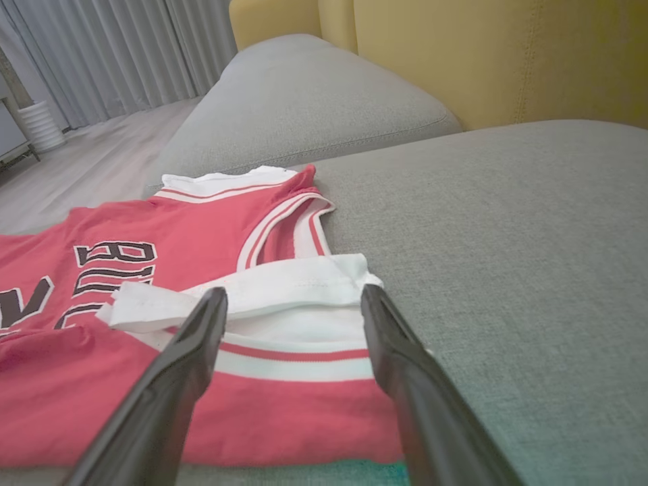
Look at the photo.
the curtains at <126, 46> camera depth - 3.06 metres.
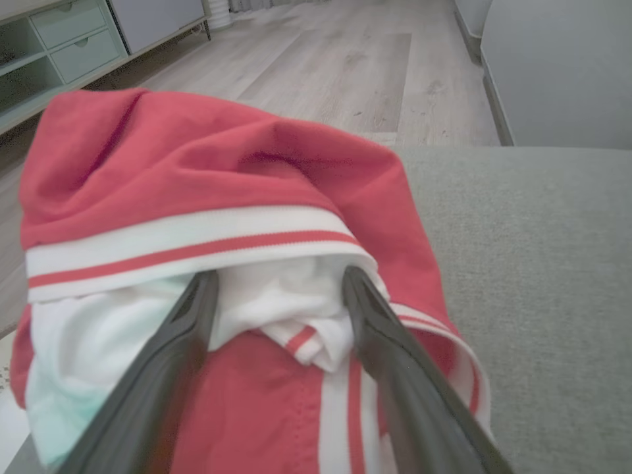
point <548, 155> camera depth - 0.28 metres.
